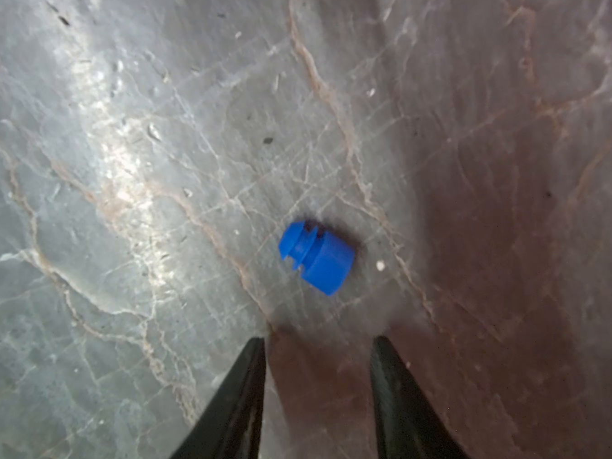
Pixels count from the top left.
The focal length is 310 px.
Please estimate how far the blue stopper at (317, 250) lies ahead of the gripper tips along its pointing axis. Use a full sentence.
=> The remaining forward travel before the fingers are even with the blue stopper at (317, 250) is 0.9 centimeters.
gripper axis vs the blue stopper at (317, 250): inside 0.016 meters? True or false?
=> false
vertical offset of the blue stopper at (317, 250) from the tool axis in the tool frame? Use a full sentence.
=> In the end effector's frame, the vertical correction needed to align with the blue stopper at (317, 250) is 3.3 centimeters up.
